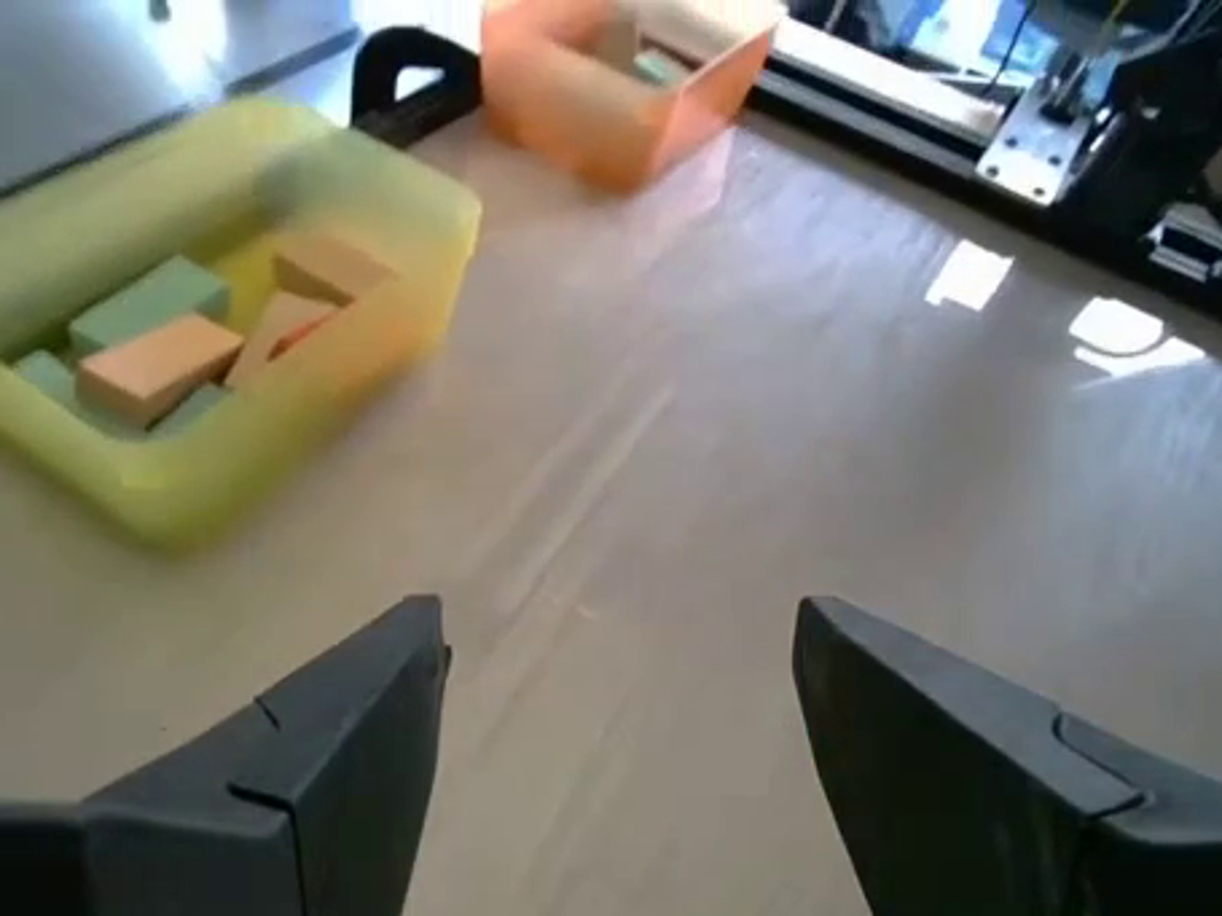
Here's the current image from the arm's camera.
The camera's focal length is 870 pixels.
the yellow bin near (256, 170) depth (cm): 39.6
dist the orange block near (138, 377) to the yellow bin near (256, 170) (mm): 134
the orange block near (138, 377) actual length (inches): 2.5
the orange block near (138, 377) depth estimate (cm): 31.6
